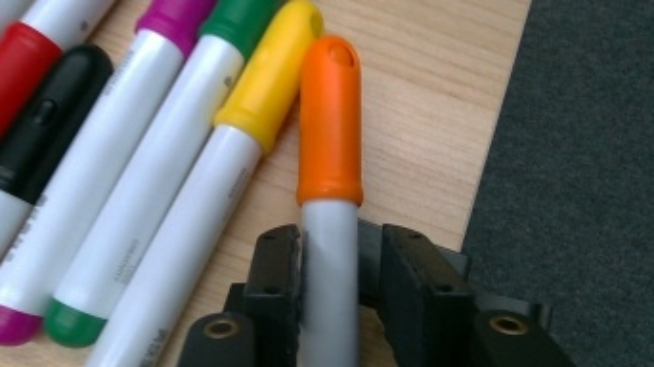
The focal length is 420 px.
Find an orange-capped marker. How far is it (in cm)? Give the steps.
Location: (329, 190)
Opposite edges: (305, 246), (356, 246)
Size in the image = 356 - 305 = 51 px
True size ≈ 1.1 cm
Depth = focal length * true size / size in the image = 420 * 1.1 / 51 = 9.1 cm
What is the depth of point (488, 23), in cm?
13.9
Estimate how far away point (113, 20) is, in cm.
13.3
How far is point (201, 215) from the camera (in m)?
0.105
